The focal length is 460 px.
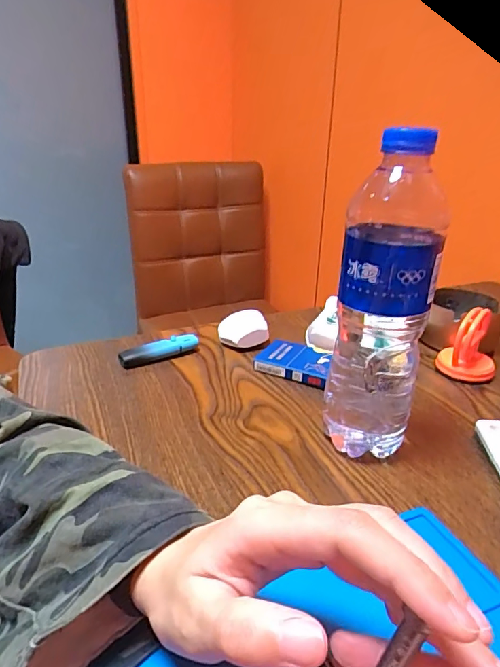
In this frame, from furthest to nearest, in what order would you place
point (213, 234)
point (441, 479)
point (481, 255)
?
point (213, 234) → point (481, 255) → point (441, 479)

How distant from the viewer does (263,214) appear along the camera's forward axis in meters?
1.427

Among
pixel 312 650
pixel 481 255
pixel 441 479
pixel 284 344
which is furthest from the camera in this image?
pixel 481 255

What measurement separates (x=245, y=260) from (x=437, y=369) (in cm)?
98.4

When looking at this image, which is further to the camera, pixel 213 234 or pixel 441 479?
pixel 213 234

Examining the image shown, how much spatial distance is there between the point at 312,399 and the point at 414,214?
0.187 m

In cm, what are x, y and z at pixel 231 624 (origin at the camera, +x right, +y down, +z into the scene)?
(-0.6, 8.6, 13.8)

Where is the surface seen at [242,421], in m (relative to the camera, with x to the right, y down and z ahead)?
(-0.006, 0.075, 0.394)

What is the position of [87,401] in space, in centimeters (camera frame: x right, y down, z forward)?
(-14.5, 6.1, 41.5)

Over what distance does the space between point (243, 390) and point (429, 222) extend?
21.9 centimetres

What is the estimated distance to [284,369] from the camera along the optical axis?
1.490ft

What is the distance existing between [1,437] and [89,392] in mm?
144

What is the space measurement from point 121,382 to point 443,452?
0.962 feet

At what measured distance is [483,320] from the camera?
18.16 inches

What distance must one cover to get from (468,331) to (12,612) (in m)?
0.414

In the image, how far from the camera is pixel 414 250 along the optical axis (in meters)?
0.279

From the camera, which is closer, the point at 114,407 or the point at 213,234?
the point at 114,407

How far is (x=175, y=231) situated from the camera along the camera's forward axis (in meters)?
1.340

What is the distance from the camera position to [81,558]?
225mm

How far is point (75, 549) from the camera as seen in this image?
225 mm

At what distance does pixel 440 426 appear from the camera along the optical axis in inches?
15.38

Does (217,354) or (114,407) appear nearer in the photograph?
(114,407)

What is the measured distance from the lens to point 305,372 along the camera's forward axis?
44.8 centimetres
